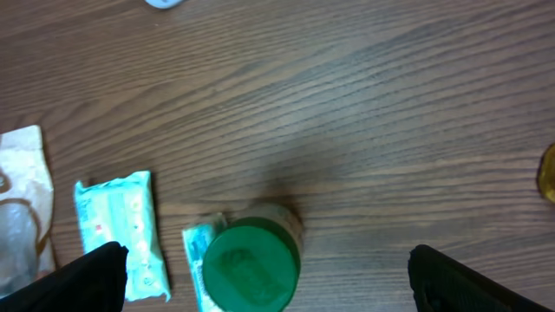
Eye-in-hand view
The green-lidded jar at 251,268 is the target. How far do I shift sideways and vertically to align (centimetres)?
left: 1.6 / down: 7.4
if the hand moves 7 cm straight ahead, does it still fall short of the yellow bottle
(yes/no)
Yes.
What's the fingertip-to-target distance if the target is the teal packet at 114,206 (centimetres)? Just the number.
22.7
